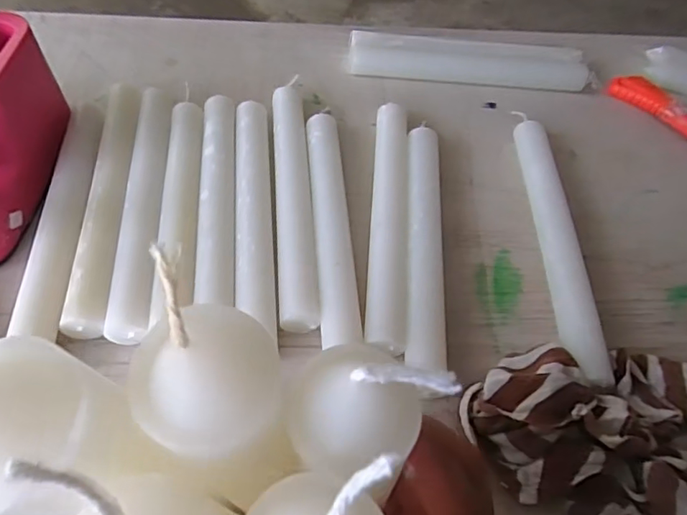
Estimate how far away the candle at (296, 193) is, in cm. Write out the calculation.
Edge pixels: (283, 87), (301, 332)
Real span: about 21.4 cm
Span in pixels = sqrt((301 - 283)^2 + (332 - 87)^2) = 246 px
Focal length: about 530 px
Distance from the camera = focal length * real span / span in pixels = 530 * 21.4 / 246 = 46.1 cm
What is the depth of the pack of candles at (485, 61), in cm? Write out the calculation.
Edge pixels: (348, 52), (591, 72)
Real span: about 26.0 cm
Span in pixels = sqrt((591 - 348)^2 + (72 - 52)^2) = 244 px
Distance from the camera = focal length * real span / span in pixels = 530 * 26.0 / 244 = 56.5 cm
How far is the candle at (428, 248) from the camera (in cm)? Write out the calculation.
Edge pixels: (426, 127), (426, 367)
Real span: about 19.9 cm
Span in pixels = 367 - 127 = 240 px
Distance from the camera = focal length * real span / span in pixels = 530 * 19.9 / 240 = 43.9 cm
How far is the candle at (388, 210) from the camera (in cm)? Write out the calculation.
Edge pixels: (388, 102), (386, 344)
Real span: about 20.5 cm
Span in pixels = sqrt((388 - 386)^2 + (344 - 102)^2) = 242 px
Distance from the camera = focal length * real span / span in pixels = 530 * 20.5 / 242 = 44.9 cm
